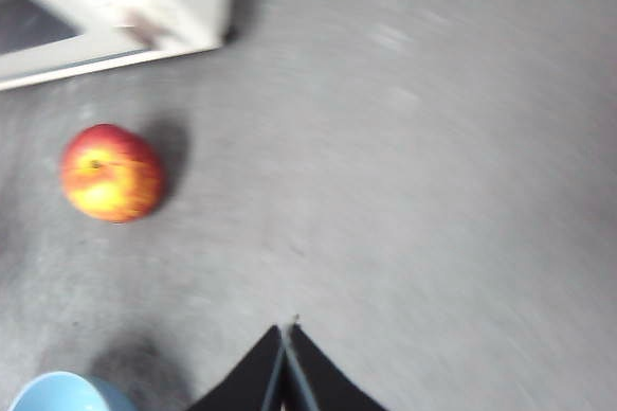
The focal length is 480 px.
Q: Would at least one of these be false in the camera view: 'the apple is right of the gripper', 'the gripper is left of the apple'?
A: Yes
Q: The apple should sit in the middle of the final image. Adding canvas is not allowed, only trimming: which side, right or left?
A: Right
